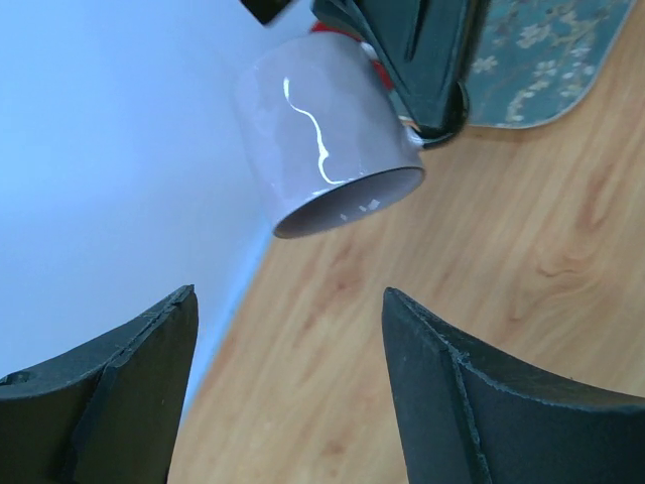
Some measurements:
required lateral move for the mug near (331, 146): right
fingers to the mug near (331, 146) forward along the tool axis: 8.4 centimetres
